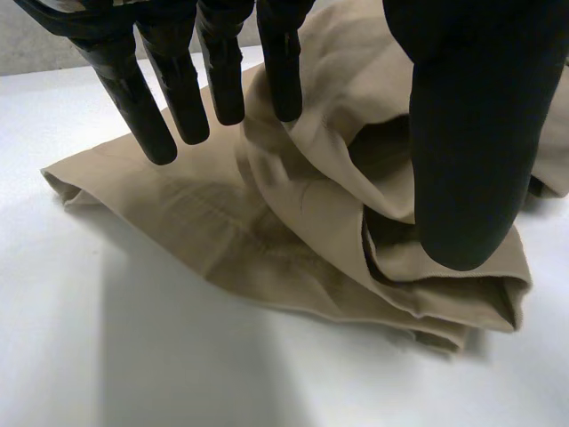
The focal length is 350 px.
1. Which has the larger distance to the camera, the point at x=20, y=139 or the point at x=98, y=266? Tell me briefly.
The point at x=20, y=139, I'd say.
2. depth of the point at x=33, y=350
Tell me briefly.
Roughly 241 millimetres.
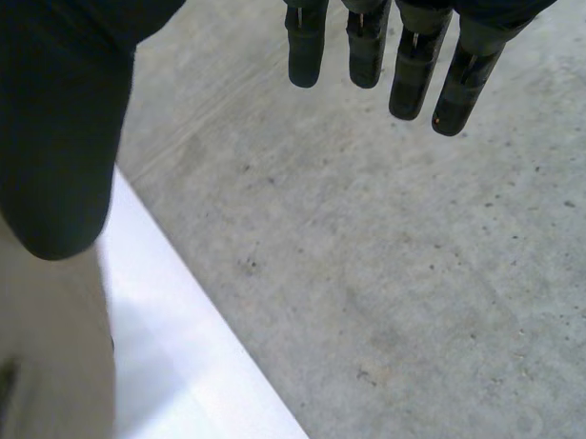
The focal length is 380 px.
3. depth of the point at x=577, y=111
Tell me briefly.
Roughly 473 millimetres.
